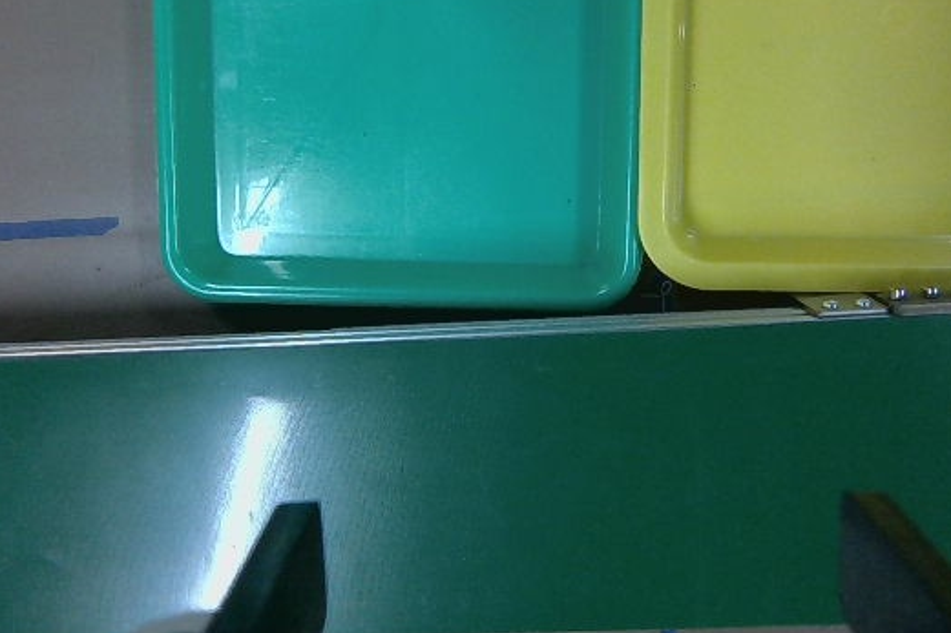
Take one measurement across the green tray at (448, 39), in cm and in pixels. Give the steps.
Real span ~ 24.8 cm
Edges: (157, 39), (637, 39)
Span in pixels = 637 - 157 = 480 px
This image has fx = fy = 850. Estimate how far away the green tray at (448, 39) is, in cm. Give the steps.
Depth = focal length * real span / span in pixels = 850 * 24.8 / 480 = 43.9 cm
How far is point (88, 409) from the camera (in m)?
0.410
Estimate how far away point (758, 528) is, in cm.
40.3
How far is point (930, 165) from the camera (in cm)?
44.3
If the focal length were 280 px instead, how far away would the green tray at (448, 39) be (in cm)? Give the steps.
Depth = focal length * real span / span in pixels = 280 * 24.8 / 480 = 14.5 cm
